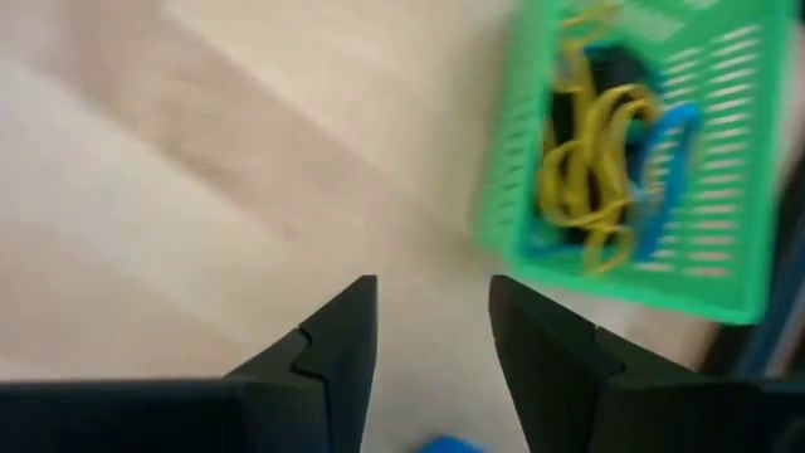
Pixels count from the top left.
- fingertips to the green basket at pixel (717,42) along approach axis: 11.7 cm
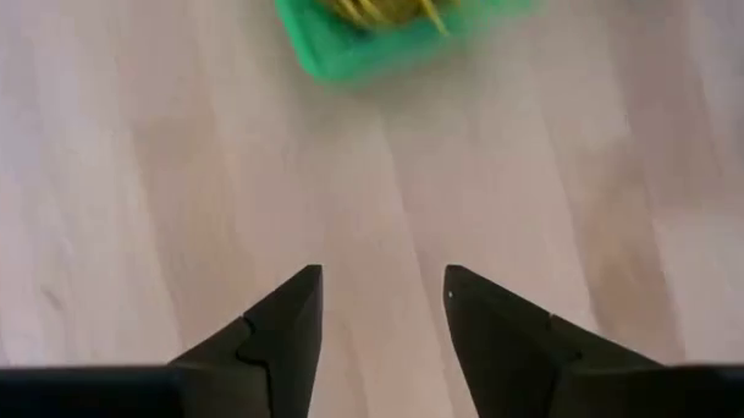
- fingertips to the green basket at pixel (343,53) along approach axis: 15.1 cm
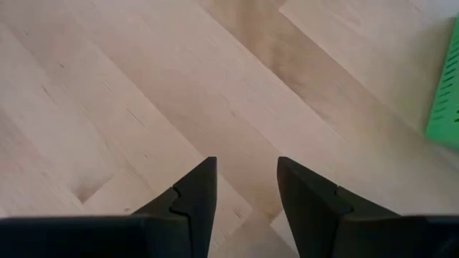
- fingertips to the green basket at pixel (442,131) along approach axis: 6.7 cm
